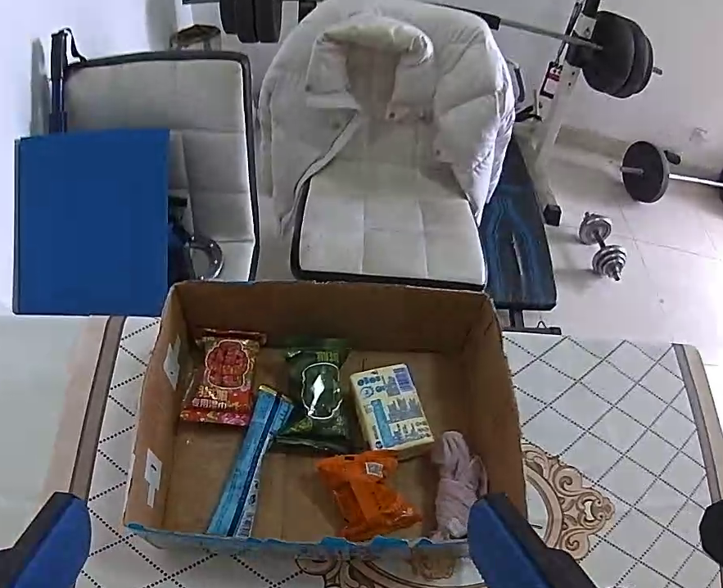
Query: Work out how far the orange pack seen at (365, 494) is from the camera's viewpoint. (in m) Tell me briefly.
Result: About 0.420 m.
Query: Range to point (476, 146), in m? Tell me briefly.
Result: I'd say 1.136 m.
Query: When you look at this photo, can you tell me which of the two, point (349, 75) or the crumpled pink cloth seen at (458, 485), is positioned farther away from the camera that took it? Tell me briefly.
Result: Point (349, 75).
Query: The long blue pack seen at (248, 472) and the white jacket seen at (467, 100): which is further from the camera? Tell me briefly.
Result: My answer is the white jacket.
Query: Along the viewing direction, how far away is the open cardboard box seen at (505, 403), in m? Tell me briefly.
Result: Looks like 0.451 m.
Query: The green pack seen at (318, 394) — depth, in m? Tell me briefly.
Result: Close to 0.490 m.
